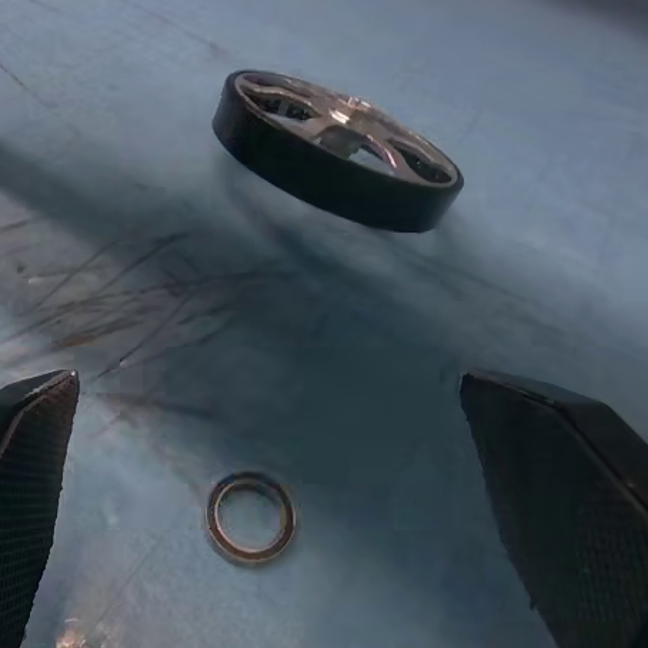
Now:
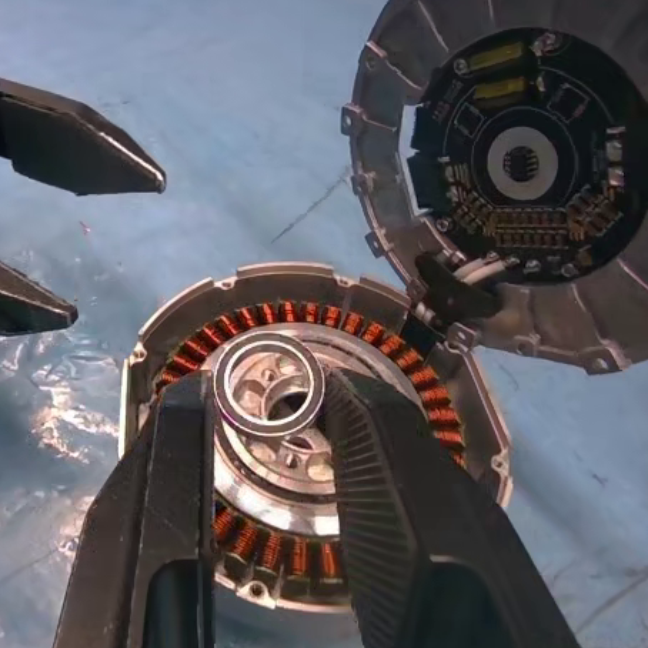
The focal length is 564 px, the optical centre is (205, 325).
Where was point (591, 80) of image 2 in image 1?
out of view
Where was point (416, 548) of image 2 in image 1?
on the gripper
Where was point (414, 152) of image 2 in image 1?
out of view
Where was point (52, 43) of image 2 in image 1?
out of view
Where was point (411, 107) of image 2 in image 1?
out of view
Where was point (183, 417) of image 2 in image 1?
on the gripper
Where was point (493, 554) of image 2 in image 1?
on the gripper
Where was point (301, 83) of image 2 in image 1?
out of view
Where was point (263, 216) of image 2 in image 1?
out of view
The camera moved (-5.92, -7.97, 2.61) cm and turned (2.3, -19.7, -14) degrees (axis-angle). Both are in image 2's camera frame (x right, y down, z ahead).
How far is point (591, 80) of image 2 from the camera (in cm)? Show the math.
In image 1: out of view, so can't triangulate
Estimated depth ≈ 9.8 cm
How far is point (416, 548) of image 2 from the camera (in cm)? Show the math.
In image 1: it moves with the camera, so can't triangulate
Estimated depth ≈ 6.1 cm
